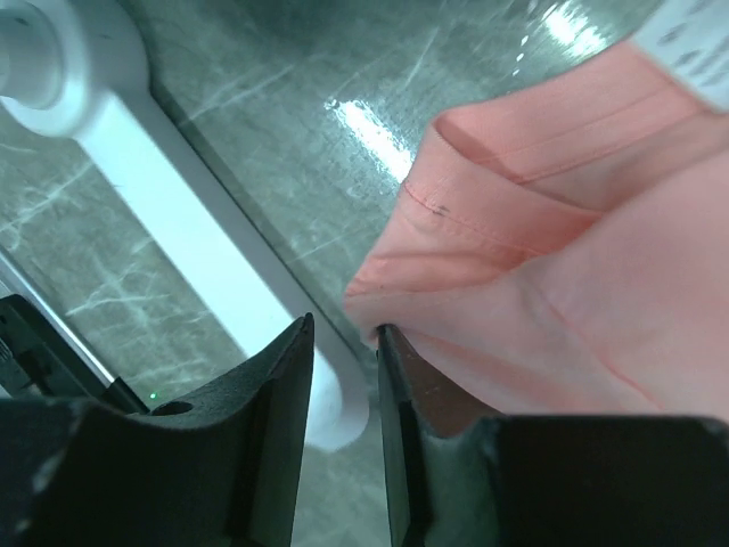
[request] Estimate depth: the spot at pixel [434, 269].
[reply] 15.1 cm
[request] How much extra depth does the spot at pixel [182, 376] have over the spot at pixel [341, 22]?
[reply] 9.0 cm
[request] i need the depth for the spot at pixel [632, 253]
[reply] 12.8 cm
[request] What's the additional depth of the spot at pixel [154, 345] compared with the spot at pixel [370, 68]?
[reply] 8.8 cm
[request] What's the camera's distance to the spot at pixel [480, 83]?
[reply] 13.8 cm
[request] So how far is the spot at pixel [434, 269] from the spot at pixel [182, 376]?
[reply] 15.8 cm
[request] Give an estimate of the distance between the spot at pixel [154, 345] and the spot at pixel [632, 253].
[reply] 22.3 cm
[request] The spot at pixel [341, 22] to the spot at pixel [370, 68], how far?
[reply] 1.8 cm
